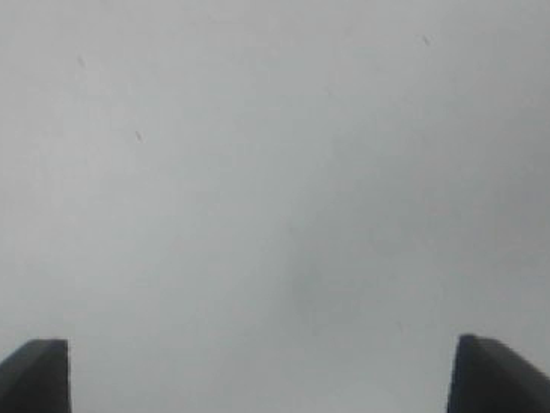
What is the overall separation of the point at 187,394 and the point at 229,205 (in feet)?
0.223

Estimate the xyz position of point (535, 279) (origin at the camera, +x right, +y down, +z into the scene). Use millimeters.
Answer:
(88, 25, 259)

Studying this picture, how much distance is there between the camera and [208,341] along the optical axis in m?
0.263

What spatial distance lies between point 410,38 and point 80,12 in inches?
4.45

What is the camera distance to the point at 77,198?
26.2cm

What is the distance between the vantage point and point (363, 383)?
0.263 meters

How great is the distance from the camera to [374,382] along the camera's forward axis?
0.263 metres

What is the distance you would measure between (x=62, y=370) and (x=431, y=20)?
185mm

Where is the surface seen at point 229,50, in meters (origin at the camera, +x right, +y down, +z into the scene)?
(-0.016, -0.054, 0.257)

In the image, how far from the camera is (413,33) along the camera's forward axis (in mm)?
256

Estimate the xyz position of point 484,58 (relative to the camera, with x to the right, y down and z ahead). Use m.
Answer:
(0.070, -0.050, 0.256)

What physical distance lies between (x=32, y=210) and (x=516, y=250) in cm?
16.8

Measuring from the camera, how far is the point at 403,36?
0.256 metres

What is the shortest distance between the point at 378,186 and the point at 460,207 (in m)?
0.028

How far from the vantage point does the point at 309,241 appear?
0.854ft

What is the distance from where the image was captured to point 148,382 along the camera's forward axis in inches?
10.43

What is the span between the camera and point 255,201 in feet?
0.853
